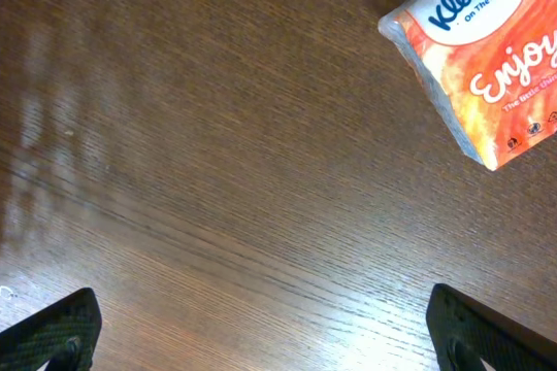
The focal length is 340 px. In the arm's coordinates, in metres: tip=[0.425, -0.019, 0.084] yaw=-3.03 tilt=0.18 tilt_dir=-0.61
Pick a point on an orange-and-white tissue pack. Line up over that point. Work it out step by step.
Orange-and-white tissue pack: pixel (498, 71)
Where the gripper would land: (287, 193)
Offset right in the picture ≈ 0.075 m
Offset up in the picture ≈ 0.063 m
Picture right, in the arm's axes = (cos(yaw), sin(yaw)) = (cos(-3.03), sin(-3.03)) = (-0.994, -0.111)
Picture up, in the arm's axes = (-sin(yaw), cos(yaw)) = (0.111, -0.994)
Move = offset right * picture right + offset up * picture up = 0.075 * (-0.994, -0.111) + 0.063 * (0.111, -0.994) = (-0.068, -0.071) m
Target = tip + move = (0.425, -0.019) + (-0.068, -0.071) = (0.357, -0.090) m
Distance to move = sqrt((-0.068)^2 + (-0.071)^2) = 0.098 m
Lined up before the move (within 0.02 m)? 0.098 >= 0.02, so no
